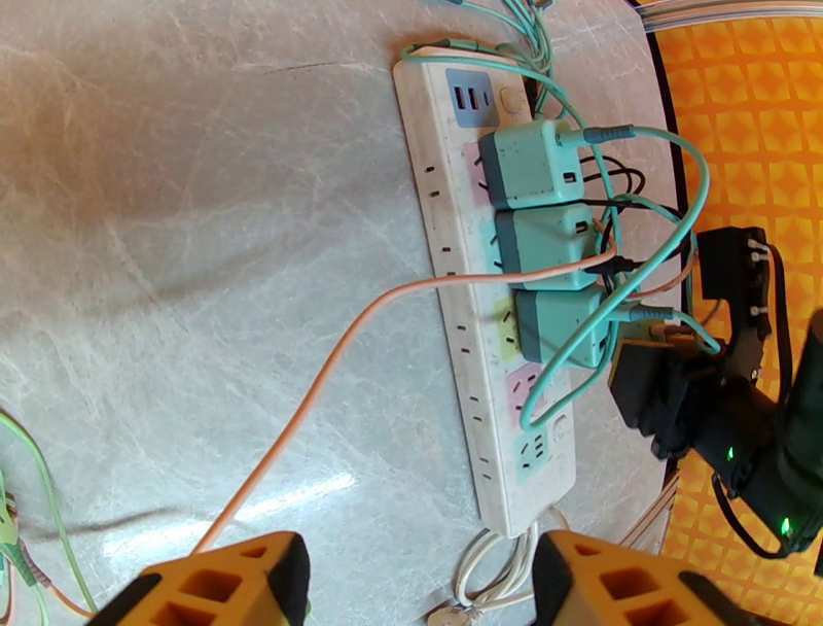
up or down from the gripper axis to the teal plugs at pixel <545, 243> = up
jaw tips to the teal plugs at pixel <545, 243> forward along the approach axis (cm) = 13.7
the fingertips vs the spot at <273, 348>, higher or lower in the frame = lower
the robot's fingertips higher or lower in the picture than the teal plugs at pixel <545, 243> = lower
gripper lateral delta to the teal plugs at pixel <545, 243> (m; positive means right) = 0.061
